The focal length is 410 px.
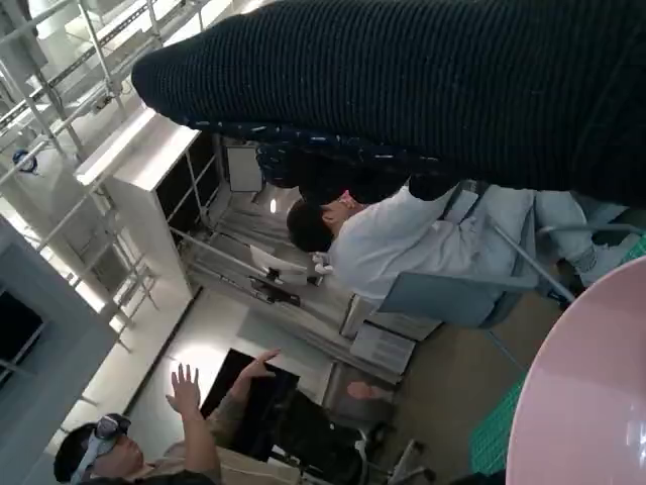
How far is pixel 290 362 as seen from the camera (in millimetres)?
4263

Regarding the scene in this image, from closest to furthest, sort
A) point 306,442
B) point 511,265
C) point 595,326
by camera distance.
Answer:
point 595,326
point 511,265
point 306,442

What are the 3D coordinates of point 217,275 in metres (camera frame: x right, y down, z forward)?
(-1.146, 0.377, 4.459)

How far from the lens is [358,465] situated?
248.4 cm

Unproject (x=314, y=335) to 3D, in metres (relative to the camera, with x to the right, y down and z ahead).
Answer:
(-0.079, 0.995, 4.259)

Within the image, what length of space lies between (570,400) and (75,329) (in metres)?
3.491

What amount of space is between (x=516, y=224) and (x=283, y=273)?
2.512m

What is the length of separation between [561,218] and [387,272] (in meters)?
0.642

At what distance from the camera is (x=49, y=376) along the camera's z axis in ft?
9.421

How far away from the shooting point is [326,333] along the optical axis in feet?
13.969

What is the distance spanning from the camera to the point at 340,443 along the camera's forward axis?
2.528 metres

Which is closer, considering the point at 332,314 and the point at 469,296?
the point at 469,296

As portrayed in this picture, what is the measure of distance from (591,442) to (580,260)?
1344 mm

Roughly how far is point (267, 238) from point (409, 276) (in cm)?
386.4

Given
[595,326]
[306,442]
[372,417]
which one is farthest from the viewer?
[372,417]

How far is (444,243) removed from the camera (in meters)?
1.362

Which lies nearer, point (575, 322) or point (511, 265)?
point (575, 322)

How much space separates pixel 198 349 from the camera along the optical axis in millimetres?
4270

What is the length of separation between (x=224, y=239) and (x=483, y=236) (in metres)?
4.008

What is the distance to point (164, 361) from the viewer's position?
4191mm

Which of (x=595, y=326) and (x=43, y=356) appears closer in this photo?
(x=595, y=326)

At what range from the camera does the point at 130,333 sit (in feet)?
13.907

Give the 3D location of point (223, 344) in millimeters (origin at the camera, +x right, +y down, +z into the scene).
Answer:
(-1046, 1096, 4315)
